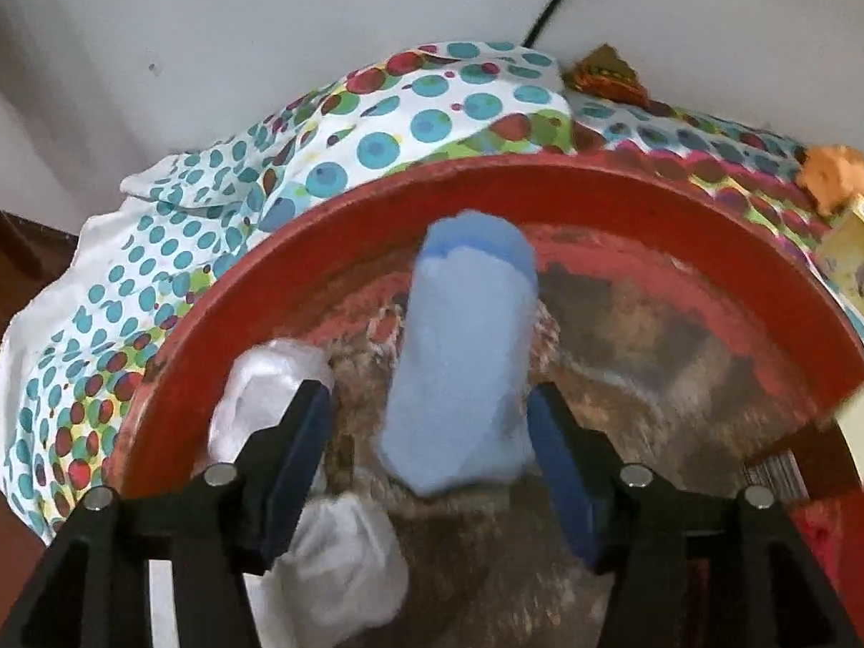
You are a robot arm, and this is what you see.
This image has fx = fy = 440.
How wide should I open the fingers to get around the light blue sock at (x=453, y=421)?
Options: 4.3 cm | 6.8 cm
4.3 cm
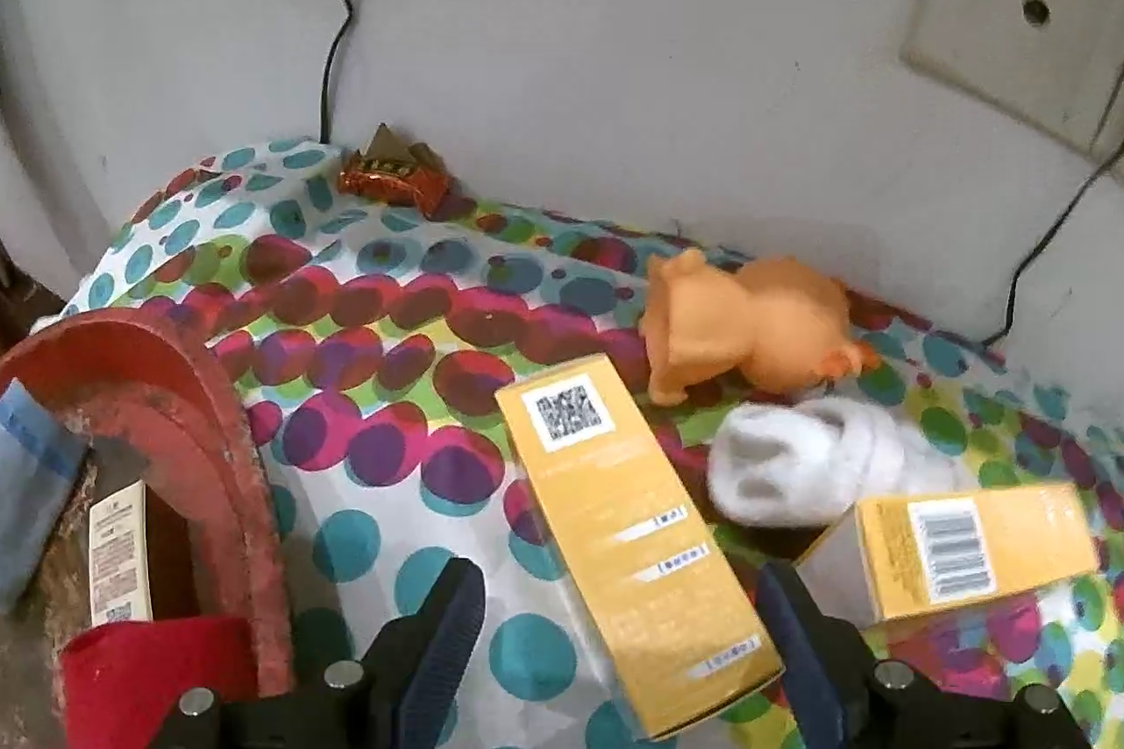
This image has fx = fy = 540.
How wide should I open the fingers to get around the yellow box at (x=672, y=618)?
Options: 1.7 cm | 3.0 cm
3.0 cm
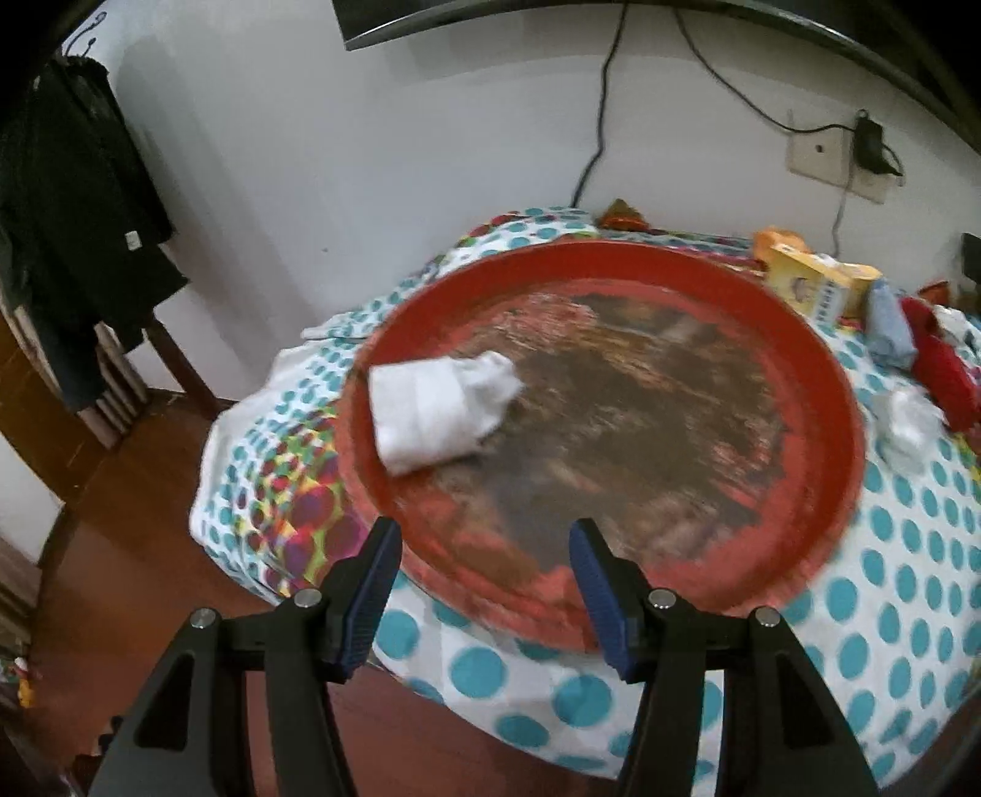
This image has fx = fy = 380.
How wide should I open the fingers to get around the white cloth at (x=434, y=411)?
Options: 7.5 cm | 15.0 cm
7.5 cm
